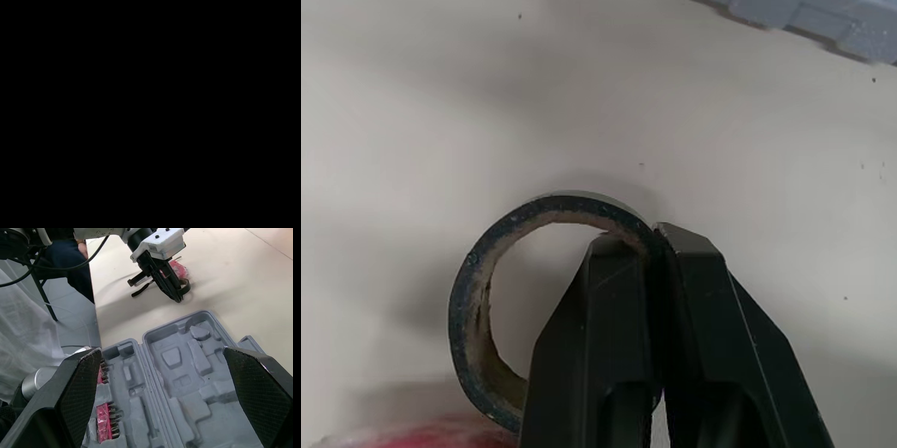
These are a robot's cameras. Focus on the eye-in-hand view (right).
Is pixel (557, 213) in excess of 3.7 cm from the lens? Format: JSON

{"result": true}

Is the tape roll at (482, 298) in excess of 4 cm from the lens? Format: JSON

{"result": true}

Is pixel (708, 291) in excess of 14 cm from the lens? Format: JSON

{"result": false}

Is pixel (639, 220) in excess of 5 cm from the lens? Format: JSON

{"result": true}

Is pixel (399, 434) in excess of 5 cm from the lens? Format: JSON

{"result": true}

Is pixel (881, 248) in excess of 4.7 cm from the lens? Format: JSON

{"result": true}

